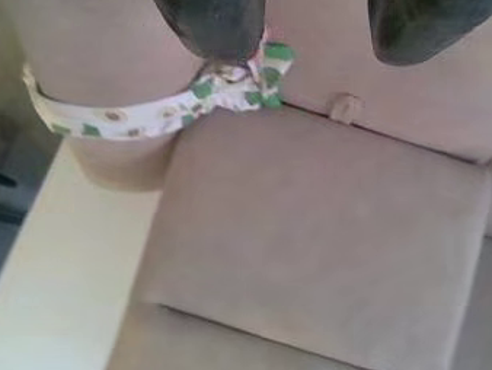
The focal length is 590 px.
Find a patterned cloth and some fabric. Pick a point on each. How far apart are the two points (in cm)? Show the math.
Patterned cloth: at (236, 88), depth ~ 99.0 cm
Fabric: at (310, 233), depth ~ 102.5 cm
Gap across the image ~ 28.4 cm
Depth gap = 102.5 - 99.0 = 3.5 cm
Distance = sqrt(gap across the image**2 + depth gap**2) = sqrt(28.4**2 + 3.5**2) = 28.6 cm
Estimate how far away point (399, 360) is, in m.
1.007
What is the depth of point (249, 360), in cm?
99.1
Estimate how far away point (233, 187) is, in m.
1.030
